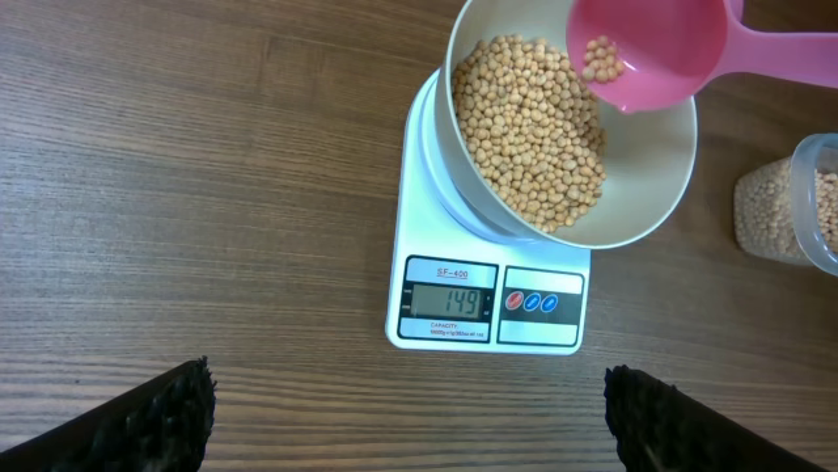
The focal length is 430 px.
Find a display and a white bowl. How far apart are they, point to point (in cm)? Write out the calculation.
Display: at (452, 302), depth ≈ 28.8 cm
White bowl: at (650, 155), depth ≈ 28.0 cm
Offset across the image ≈ 16.4 cm
Depth offset = 28.8 - 28.0 = 0.8 cm
Straight-line distance = √(offset across the image² + depth offset²) = √(16.4² + 0.8²) = 16.4 cm
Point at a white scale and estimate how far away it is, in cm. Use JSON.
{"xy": [487, 286], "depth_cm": 29.6}
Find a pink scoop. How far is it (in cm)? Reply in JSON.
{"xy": [685, 41], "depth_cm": 19.4}
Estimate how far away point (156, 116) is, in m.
0.262
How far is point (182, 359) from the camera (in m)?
0.251
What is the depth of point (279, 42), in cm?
29.1
